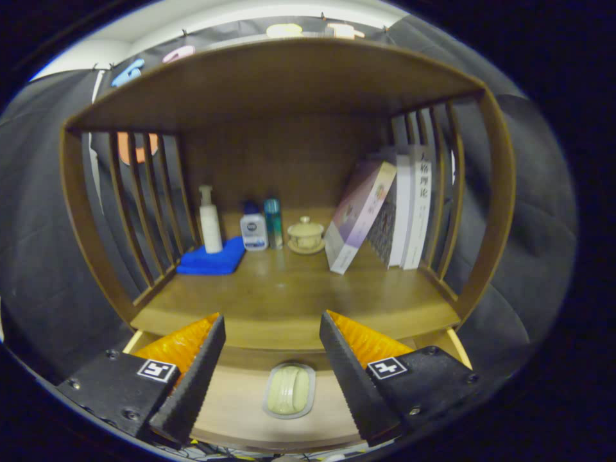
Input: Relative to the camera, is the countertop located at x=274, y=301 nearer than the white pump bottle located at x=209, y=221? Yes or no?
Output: yes
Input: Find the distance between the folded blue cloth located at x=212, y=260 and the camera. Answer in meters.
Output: 0.395 m
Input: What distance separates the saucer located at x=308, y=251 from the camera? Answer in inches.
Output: 17.8 in
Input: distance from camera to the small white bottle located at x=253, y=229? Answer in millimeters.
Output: 463 mm
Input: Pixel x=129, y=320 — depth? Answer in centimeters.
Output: 20.4 cm
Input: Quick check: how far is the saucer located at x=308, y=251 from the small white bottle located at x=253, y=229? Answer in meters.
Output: 0.138 m
